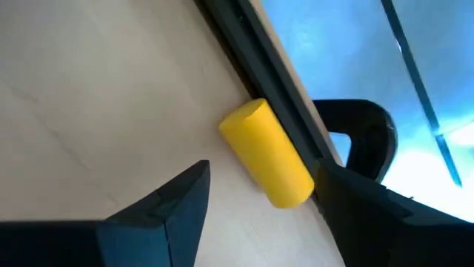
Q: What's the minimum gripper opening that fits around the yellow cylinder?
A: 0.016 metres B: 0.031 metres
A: B: 0.031 metres
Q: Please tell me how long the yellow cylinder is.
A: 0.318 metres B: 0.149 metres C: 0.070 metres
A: C: 0.070 metres
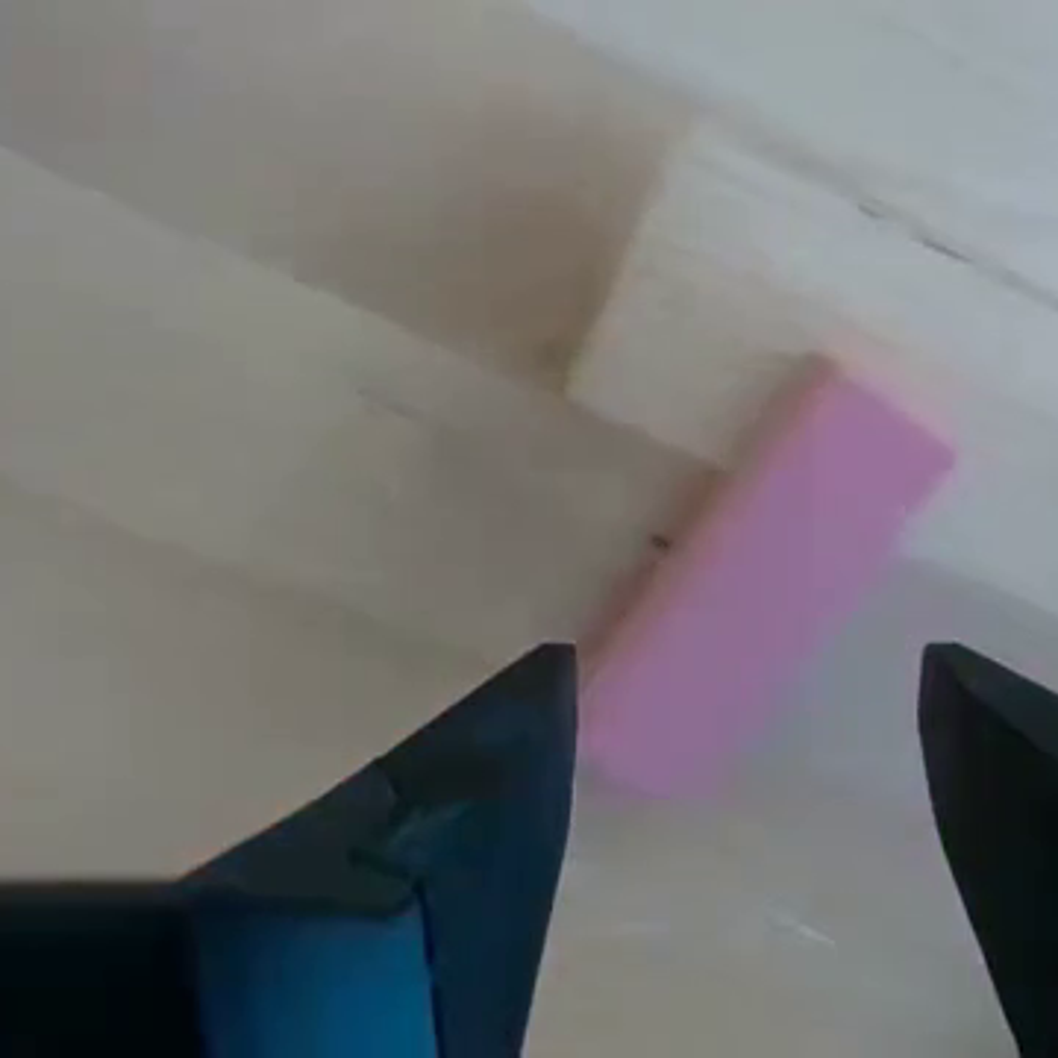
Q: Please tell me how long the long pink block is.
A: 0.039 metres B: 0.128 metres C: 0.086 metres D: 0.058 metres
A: C: 0.086 metres
